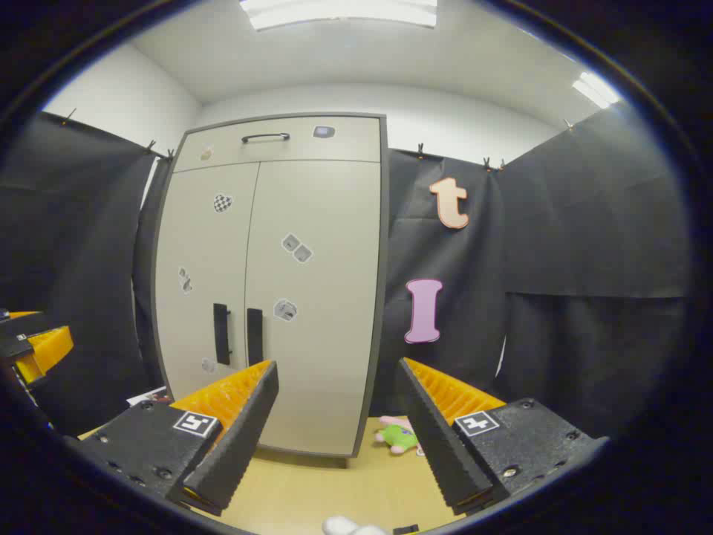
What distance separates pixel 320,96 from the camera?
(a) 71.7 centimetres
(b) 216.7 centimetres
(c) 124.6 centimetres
c
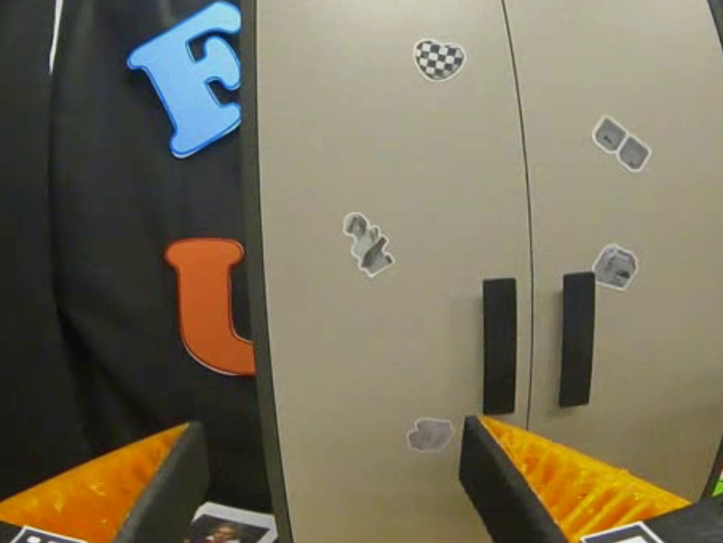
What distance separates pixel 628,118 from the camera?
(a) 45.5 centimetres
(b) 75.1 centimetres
a
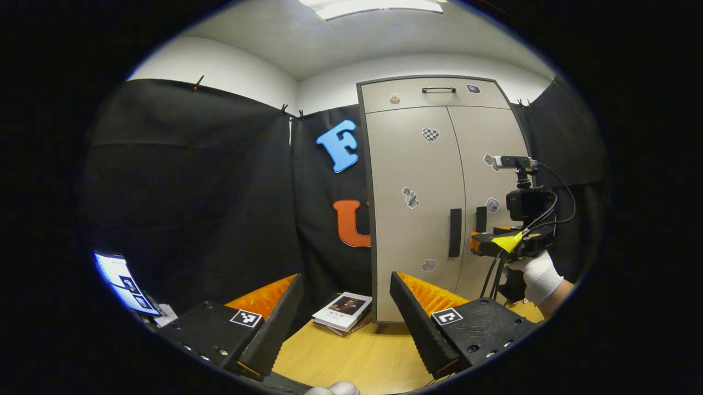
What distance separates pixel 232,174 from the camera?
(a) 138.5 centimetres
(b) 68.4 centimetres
b
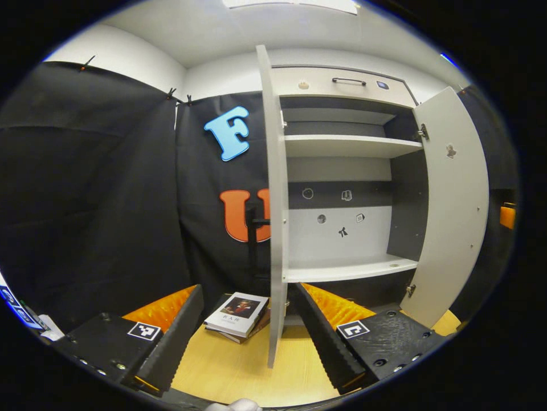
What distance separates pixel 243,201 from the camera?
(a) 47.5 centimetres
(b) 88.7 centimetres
b
